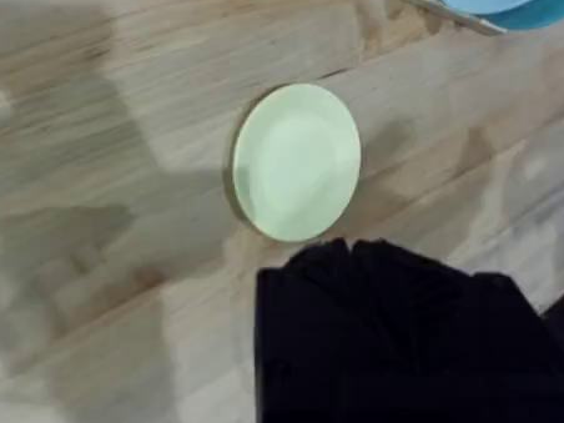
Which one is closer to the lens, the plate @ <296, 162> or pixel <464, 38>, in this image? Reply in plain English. Looking at the plate @ <296, 162> and pixel <464, 38>, the camera sits closer to the plate @ <296, 162>.
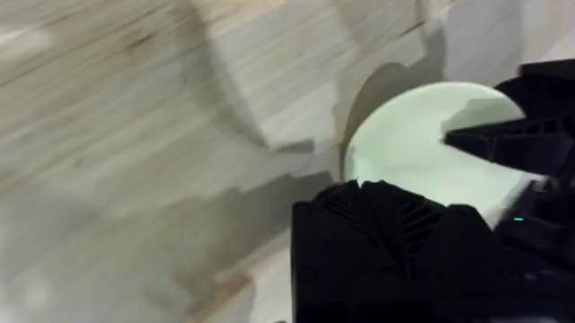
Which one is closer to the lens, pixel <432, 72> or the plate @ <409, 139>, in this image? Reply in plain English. Looking at pixel <432, 72> and the plate @ <409, 139>, the camera sits closer to the plate @ <409, 139>.
